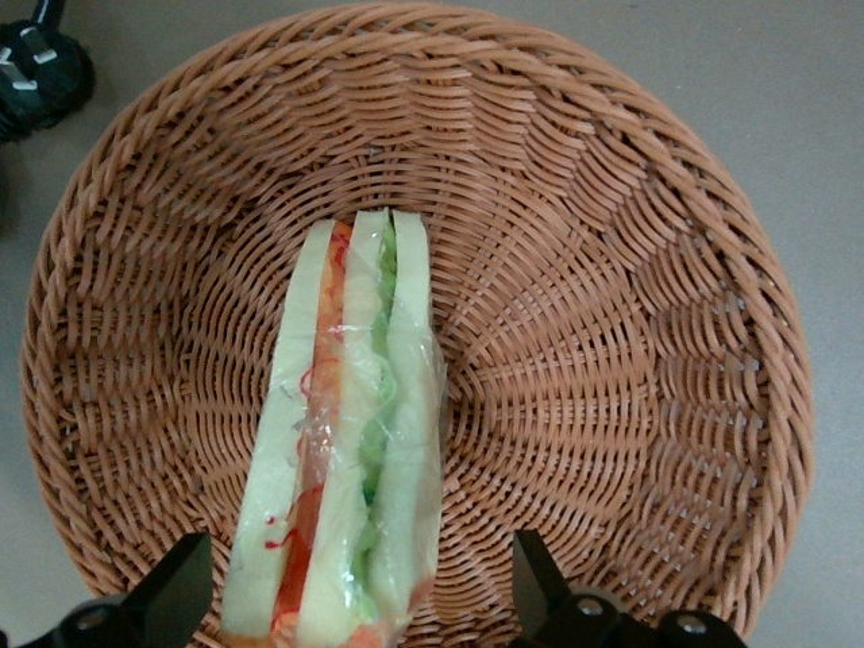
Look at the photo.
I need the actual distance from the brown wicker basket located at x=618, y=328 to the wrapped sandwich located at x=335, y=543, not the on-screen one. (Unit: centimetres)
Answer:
roughly 13.9 centimetres
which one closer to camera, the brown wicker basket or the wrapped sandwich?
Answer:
the wrapped sandwich
